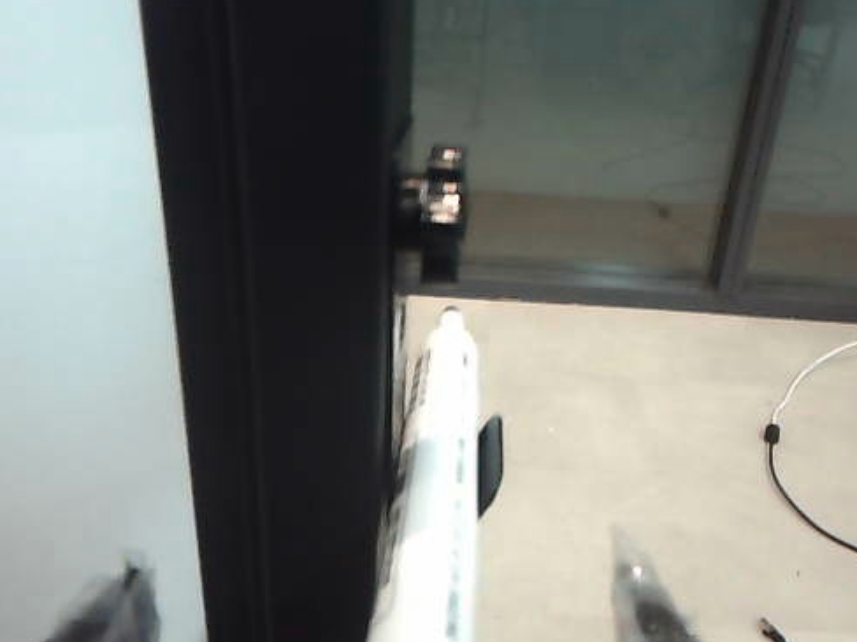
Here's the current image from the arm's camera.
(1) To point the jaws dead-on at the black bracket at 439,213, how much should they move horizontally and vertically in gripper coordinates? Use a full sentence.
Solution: The alignment correction needed for the black bracket at 439,213 in the gripper frame is 0.5 cm to the right and 2.6 cm up.
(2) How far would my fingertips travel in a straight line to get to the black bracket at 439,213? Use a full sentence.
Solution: Measured from the fingertips, the black bracket at 439,213 is 5.2 cm away.
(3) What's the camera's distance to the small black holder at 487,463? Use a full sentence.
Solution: The range from the camera to the small black holder at 487,463 is 15.0 cm.
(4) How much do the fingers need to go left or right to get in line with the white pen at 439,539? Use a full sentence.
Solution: Compared with the fingertips, the white pen at 439,539 sits off to the side by 0.6 cm to the right.
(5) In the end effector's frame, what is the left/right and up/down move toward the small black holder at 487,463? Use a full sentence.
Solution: The alignment correction needed for the small black holder at 487,463 in the gripper frame is 1.3 cm to the right and 2.7 cm down.
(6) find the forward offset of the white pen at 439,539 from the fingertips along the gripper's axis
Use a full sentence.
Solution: Depth-wise, along the approach, the white pen at 439,539 lies in front of the fingers by 2.1 cm.
